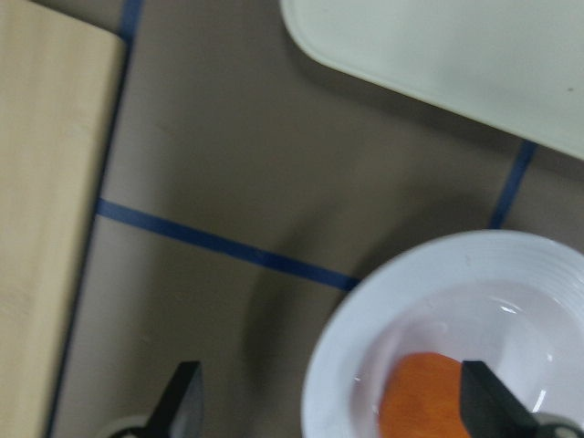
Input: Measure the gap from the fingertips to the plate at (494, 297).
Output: 5.9in
